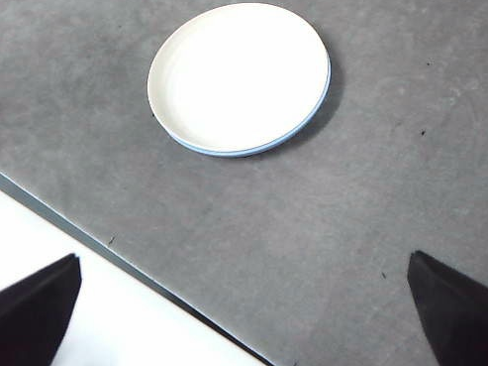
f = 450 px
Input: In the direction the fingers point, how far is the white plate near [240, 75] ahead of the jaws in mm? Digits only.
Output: 414
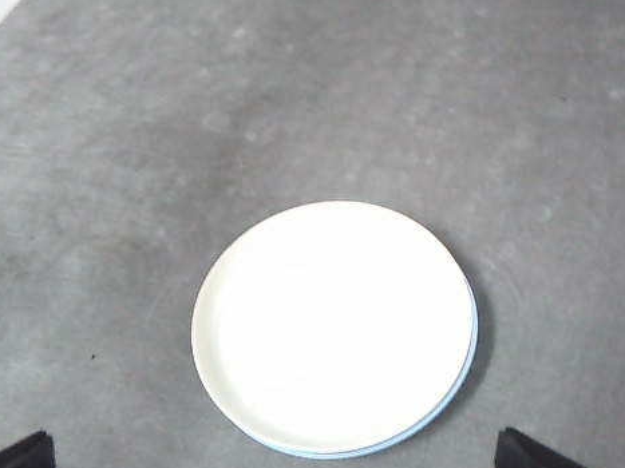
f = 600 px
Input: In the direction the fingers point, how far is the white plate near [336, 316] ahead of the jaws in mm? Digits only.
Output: 330
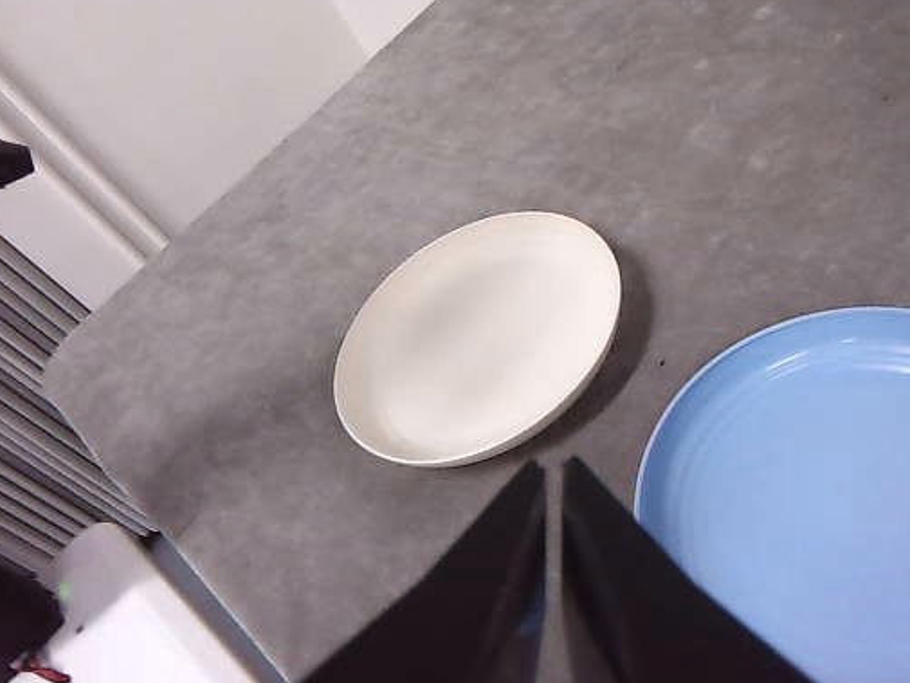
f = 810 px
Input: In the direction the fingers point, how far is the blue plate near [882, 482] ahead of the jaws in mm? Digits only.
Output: 210
